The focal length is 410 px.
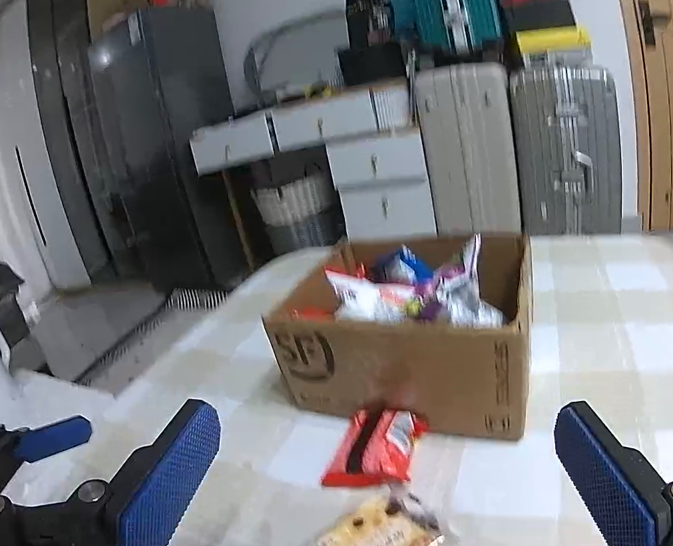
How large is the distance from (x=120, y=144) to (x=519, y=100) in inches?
81.86

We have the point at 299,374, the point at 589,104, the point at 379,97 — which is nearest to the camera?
the point at 299,374

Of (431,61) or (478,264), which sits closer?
(478,264)

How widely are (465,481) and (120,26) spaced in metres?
2.437

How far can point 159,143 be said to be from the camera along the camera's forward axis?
6.354ft

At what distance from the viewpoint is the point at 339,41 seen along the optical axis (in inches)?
73.59

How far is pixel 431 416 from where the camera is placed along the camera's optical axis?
1.029ft

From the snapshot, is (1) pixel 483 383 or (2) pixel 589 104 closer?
(1) pixel 483 383

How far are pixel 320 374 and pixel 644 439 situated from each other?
28.9cm

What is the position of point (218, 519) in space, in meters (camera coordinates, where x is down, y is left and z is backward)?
(0.213, 0.111, -0.301)

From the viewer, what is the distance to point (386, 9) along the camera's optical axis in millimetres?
1390

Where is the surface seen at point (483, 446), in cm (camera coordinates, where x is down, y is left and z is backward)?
(14.4, -11.9, -30.0)

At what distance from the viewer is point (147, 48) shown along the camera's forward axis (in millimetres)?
1690

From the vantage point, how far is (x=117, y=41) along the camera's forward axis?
1742 mm

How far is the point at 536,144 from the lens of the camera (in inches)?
50.41

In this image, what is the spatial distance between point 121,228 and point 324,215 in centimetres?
146.6

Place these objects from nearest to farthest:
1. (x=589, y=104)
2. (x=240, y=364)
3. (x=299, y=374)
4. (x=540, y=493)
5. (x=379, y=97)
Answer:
(x=540, y=493)
(x=299, y=374)
(x=240, y=364)
(x=589, y=104)
(x=379, y=97)

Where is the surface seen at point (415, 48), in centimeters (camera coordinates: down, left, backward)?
(-92.1, -29.3, -147.0)

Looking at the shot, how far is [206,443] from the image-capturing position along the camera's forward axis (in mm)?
98

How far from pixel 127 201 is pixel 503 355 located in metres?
2.495

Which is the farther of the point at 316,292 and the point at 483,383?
the point at 316,292

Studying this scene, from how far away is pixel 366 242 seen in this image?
1.524 feet

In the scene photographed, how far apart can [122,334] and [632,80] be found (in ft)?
9.688
